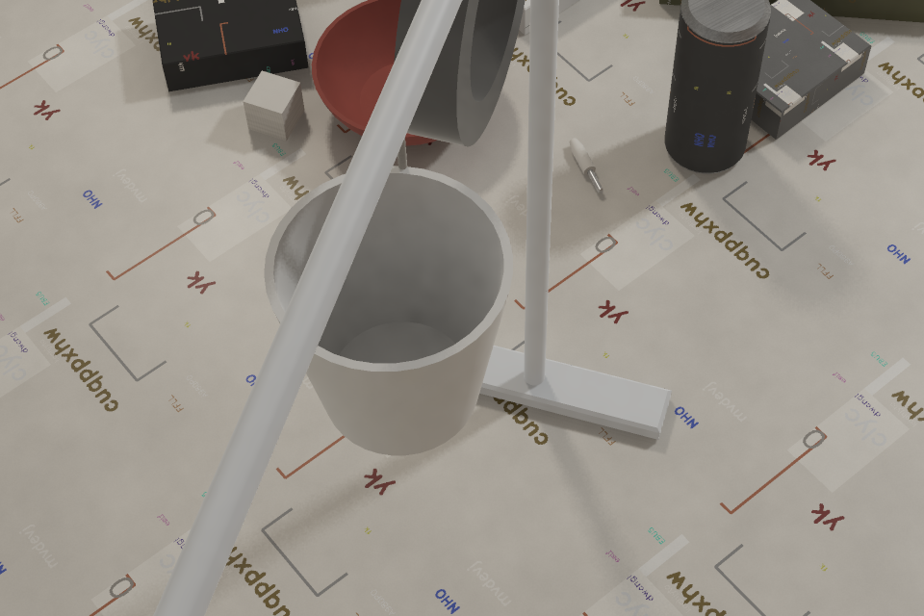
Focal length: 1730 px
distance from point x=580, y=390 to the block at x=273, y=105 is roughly 28 cm
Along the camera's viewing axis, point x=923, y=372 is 104 cm out.
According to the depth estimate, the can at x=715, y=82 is 104 cm from the camera.
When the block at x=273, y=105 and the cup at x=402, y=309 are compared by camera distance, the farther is the block.
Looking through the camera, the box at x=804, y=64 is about 113 cm away.
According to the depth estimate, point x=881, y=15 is 119 cm from the camera.
